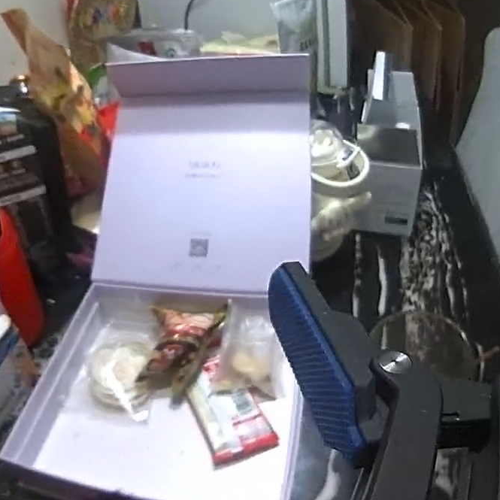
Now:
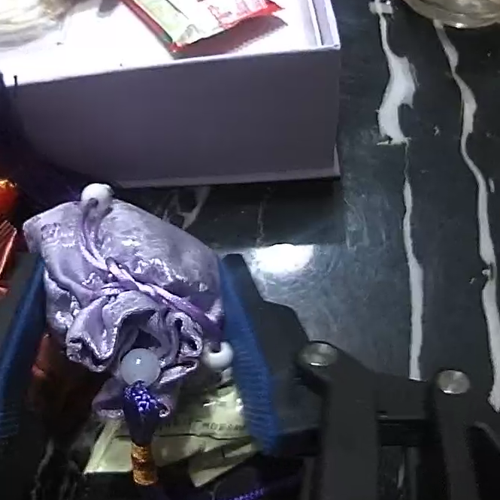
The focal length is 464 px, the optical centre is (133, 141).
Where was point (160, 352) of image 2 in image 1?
out of view
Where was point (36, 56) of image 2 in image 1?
[129, 430]
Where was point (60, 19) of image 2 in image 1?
[146, 402]
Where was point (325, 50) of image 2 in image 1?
out of view
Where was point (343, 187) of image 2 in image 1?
out of view
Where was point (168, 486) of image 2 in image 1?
out of view
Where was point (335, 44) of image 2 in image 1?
out of view
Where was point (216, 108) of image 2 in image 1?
out of view
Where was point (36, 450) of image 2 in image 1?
out of view
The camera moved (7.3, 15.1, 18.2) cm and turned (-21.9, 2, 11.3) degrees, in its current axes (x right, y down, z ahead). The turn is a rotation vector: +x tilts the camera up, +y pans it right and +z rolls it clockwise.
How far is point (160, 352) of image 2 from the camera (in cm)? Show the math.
Match in image 1: out of view, so can't triangulate
Depth by eye ≈ 9.2 cm
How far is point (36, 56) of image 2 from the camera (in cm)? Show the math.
Match in image 1: (129, 430)
Lens distortion: too large to triangulate
Depth by eye ≈ 25.5 cm
